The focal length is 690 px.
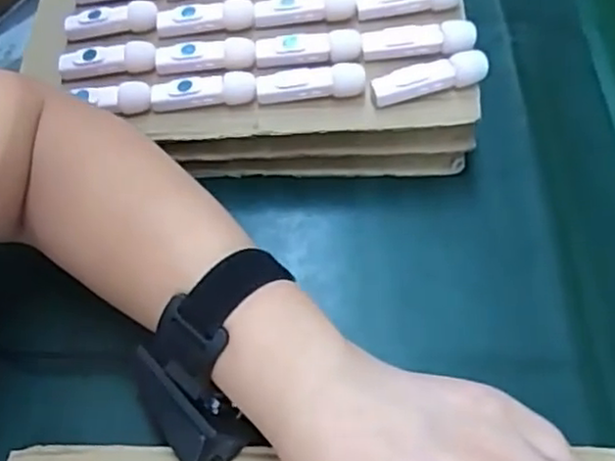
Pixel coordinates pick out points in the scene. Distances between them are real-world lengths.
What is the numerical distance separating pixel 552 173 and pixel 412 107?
4.03 inches

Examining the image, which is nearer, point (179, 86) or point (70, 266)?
point (70, 266)

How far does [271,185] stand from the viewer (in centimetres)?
46.0

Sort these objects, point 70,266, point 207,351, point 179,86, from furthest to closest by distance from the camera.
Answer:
point 179,86
point 70,266
point 207,351

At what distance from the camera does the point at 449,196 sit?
1.477 ft

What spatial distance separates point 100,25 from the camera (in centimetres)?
46.3

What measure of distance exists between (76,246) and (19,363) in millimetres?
99

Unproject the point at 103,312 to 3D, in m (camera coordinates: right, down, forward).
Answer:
(-0.114, 0.046, 0.374)

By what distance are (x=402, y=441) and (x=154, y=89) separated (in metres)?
0.269

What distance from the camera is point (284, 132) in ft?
1.399

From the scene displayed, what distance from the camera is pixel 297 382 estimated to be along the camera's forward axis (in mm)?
275

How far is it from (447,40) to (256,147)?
131mm

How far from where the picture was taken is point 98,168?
32.2 cm

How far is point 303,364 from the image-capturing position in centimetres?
28.1

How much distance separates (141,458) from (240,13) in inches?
11.50

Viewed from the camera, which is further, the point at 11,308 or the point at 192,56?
the point at 192,56

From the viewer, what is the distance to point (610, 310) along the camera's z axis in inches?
16.35

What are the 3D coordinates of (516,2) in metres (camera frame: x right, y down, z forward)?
(0.145, -0.162, 0.533)

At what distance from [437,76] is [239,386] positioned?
0.750 ft

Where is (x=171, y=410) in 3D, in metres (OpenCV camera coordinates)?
(-0.067, 0.089, 0.330)

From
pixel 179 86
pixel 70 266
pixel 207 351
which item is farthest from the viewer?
pixel 179 86

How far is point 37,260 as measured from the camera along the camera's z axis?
379 millimetres

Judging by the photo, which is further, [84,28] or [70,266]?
[84,28]
